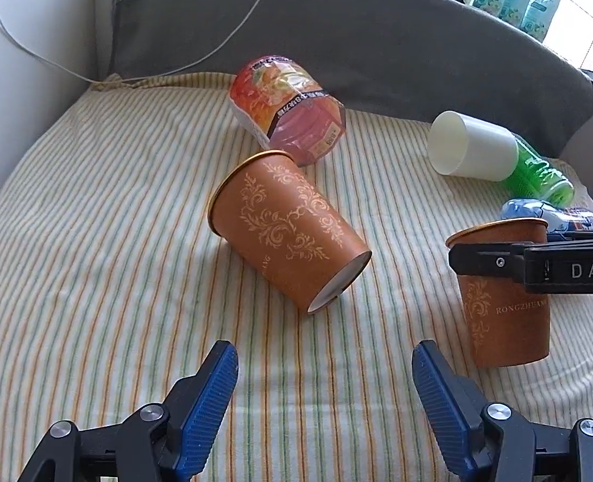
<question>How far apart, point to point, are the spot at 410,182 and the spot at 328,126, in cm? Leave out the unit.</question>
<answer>10.5</answer>
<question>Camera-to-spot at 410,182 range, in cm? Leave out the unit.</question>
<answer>32.7</answer>
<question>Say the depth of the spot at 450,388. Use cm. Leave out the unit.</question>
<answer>7.8</answer>
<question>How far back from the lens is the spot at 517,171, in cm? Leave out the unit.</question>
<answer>33.3</answer>
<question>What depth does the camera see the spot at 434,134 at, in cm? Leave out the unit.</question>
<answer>35.3</answer>
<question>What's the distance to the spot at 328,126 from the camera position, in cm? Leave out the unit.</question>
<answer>29.1</answer>
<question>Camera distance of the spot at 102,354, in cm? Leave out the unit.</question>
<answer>16.3</answer>
